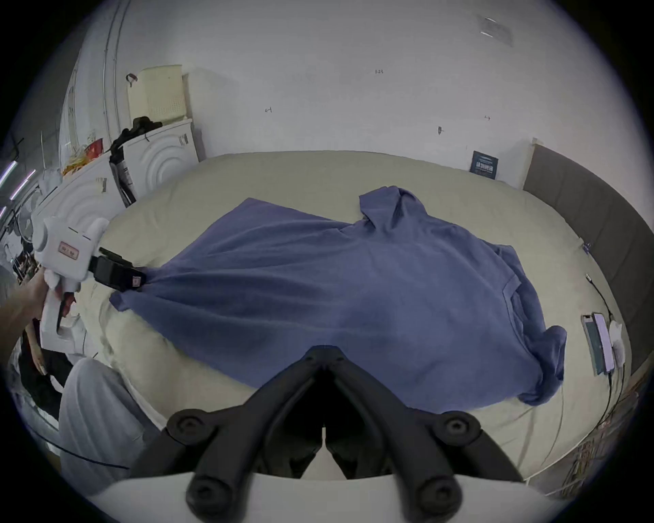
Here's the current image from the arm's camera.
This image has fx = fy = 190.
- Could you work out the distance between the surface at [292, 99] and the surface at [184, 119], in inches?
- 33in
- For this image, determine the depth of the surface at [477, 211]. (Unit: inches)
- 16in
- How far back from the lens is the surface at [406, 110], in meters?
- 0.75m
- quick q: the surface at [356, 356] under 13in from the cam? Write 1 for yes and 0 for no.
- 1
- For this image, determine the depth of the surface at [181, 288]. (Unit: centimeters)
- 19cm
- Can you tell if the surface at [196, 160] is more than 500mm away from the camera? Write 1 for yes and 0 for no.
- 1
